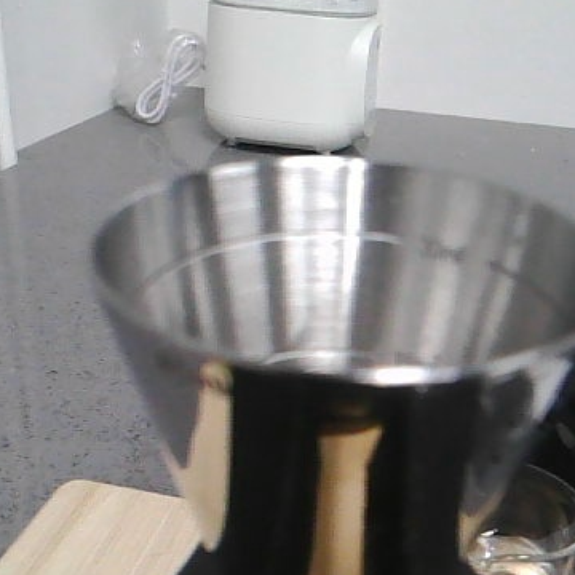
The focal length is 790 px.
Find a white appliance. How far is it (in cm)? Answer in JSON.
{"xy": [291, 56], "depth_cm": 91.7}
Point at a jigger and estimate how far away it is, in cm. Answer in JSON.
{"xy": [352, 336], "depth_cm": 10.4}
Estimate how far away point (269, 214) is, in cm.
9.6
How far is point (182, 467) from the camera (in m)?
0.068
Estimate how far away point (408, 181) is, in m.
0.099
